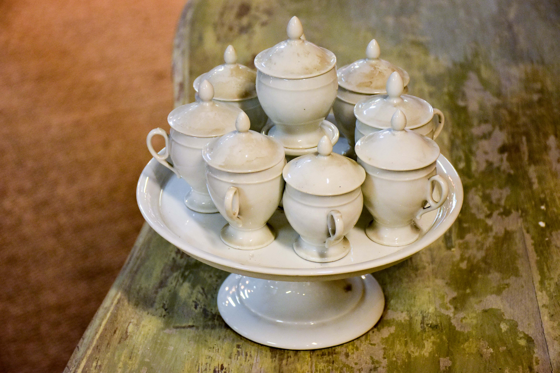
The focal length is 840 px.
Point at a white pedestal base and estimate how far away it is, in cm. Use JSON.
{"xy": [300, 310], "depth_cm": 77.4}
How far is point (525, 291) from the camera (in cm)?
82.1
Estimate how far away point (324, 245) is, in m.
0.692
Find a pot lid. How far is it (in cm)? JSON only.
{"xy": [323, 172], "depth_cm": 65.7}
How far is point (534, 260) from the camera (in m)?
0.860
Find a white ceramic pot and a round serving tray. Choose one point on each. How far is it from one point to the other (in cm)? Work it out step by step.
White ceramic pot: pixel (245, 183), depth ≈ 66.7 cm
Round serving tray: pixel (281, 249), depth ≈ 71.3 cm
Offset across the image ≈ 6.3 cm
Depth offset = 71.3 - 66.7 = 4.6 cm
Straight-line distance = √(offset across the image² + depth offset²) = √(6.3² + 4.6²) = 7.8 cm
